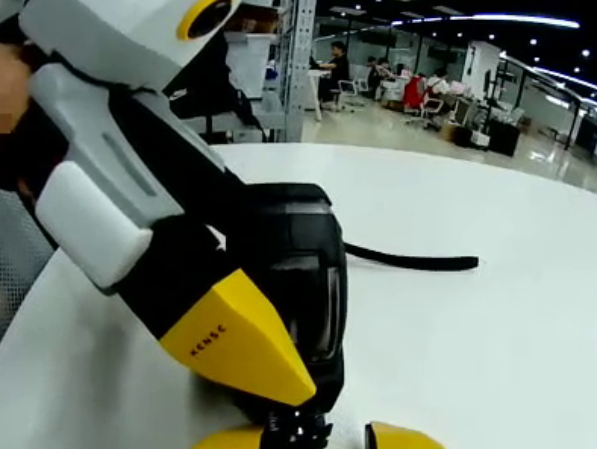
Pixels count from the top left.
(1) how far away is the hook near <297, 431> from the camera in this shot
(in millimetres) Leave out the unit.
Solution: 109
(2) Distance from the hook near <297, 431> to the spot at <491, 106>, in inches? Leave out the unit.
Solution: 212.4
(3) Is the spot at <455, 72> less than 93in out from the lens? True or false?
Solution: False
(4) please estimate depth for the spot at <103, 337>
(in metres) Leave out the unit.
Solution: 0.156
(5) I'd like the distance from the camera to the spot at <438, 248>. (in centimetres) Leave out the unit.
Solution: 26.1
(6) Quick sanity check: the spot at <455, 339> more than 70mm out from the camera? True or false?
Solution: True
